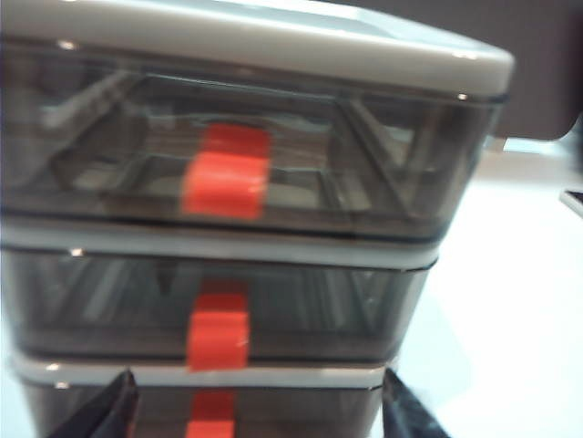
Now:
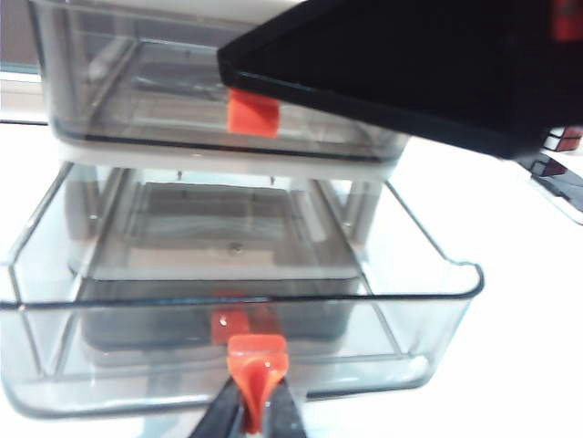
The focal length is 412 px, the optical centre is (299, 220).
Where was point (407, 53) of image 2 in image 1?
moved
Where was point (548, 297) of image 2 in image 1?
out of view
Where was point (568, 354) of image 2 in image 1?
out of view
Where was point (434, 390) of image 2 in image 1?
out of view
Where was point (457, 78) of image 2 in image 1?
moved
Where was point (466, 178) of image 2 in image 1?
[534, 218]
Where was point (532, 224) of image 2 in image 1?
out of view
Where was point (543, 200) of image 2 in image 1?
out of view
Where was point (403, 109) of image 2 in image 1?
moved
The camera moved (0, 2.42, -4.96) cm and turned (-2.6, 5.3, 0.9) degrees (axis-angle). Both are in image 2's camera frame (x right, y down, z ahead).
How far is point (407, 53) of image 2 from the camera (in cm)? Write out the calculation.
In image 1: it moved, so can't triangulate
Depth by eye ≈ 8.2 cm
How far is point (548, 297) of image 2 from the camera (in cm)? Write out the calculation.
In image 1: out of view, so can't triangulate
Depth by eye ≈ 29.9 cm
